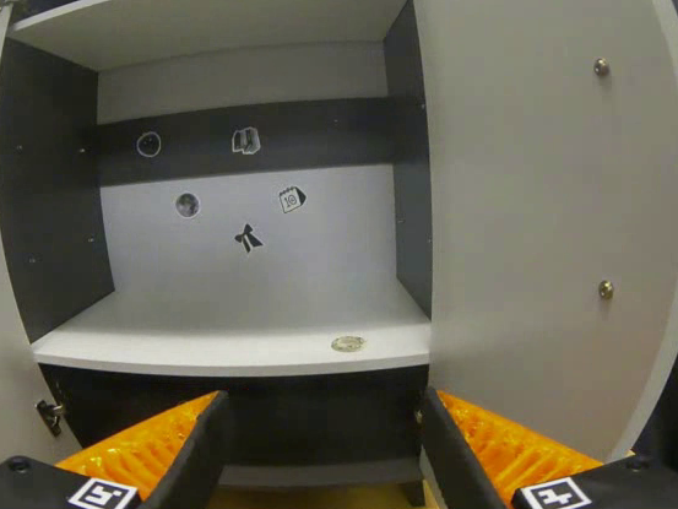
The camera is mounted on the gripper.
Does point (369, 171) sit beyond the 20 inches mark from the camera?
yes
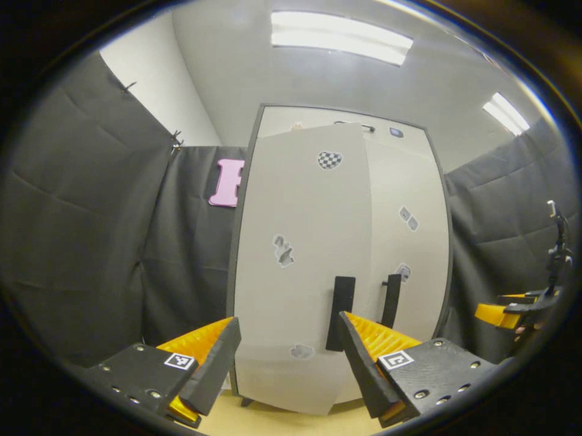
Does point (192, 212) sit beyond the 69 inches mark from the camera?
no
